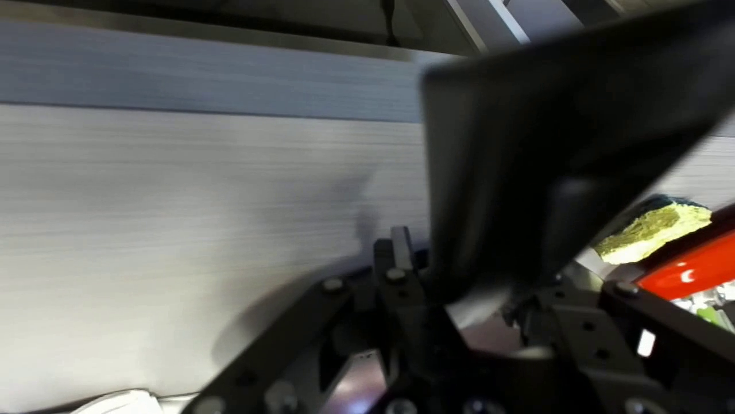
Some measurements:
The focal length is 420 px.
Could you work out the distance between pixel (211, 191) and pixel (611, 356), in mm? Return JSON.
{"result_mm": 141}

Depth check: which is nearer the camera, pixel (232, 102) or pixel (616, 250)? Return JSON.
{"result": "pixel (232, 102)"}

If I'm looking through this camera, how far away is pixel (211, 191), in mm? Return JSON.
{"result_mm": 165}

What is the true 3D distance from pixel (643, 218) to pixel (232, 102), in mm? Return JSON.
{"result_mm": 278}

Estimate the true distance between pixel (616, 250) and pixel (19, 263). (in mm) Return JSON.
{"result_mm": 344}

